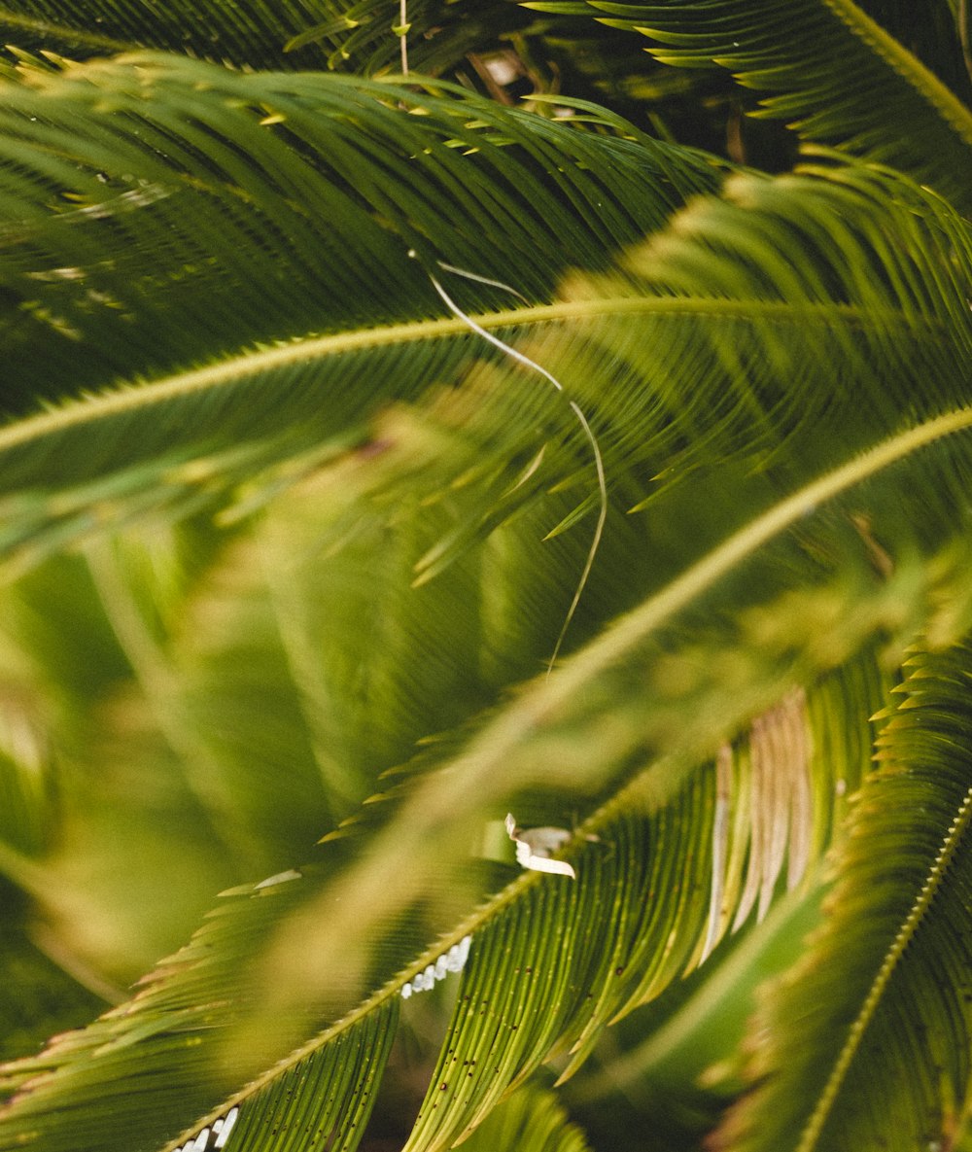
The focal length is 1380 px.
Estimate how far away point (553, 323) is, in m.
0.699
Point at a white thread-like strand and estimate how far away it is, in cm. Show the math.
Position in the image: (574, 409)
Edges: (474, 274), (550, 672)
Span in pixels = √((550 - 474)² + (672 - 274)²) = 405 px
Physical span ≈ 20.0 cm
Depth = focal length × physical span / span in pixels = 1380 × 20.0 / 405 = 68.1 cm
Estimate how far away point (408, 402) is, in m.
0.676
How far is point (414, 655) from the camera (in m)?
0.705
